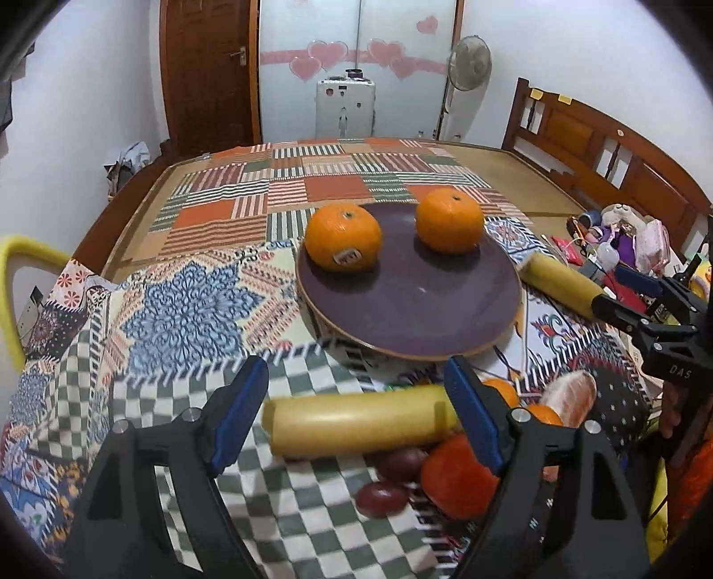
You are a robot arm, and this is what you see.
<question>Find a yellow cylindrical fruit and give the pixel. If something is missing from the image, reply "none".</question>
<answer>(356, 421)</answer>
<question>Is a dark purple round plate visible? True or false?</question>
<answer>True.</answer>
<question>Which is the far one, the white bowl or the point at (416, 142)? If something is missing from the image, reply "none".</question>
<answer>none</answer>
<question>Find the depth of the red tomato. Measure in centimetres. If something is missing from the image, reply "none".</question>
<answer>9.5</answer>
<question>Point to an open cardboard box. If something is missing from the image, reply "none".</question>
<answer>none</answer>
